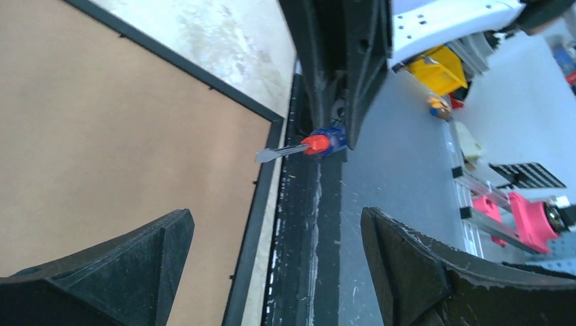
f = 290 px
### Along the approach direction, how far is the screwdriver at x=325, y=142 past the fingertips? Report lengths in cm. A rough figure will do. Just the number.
7

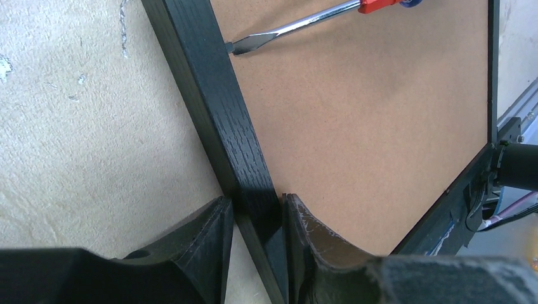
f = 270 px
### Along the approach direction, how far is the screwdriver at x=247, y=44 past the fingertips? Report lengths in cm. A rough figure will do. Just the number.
5

